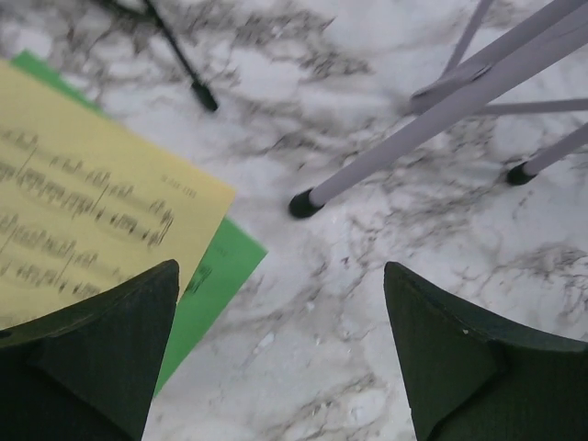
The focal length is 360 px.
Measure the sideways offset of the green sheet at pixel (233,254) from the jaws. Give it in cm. 3.9 centimetres left
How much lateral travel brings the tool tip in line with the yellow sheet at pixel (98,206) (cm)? 12.5 centimetres left
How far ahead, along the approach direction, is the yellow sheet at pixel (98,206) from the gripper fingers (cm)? ~8.1 centimetres
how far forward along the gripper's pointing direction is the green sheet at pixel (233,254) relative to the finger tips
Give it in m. ~0.071 metres
